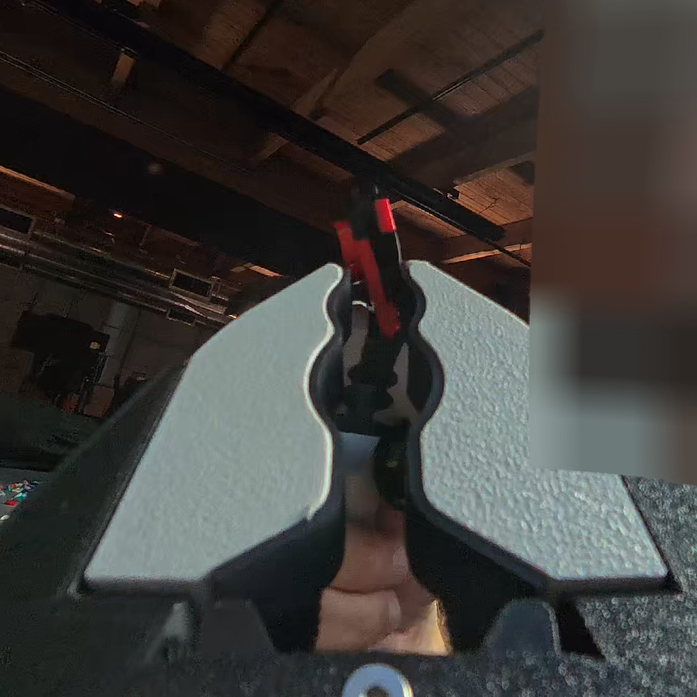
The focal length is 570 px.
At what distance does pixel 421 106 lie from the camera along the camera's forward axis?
4.030 meters

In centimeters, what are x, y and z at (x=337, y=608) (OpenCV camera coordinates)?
(-0.3, 8.8, 20.4)

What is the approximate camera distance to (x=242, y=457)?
8.0cm

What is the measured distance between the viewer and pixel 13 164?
14.973ft

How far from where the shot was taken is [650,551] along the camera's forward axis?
6.6 centimetres

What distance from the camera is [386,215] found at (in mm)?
131

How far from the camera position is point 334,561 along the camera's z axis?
3.10 inches

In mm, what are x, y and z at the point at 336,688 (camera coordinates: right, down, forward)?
(-1, 30, 53)

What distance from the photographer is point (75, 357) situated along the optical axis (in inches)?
194.35

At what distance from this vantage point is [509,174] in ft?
15.443

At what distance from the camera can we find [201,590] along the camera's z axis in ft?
0.217
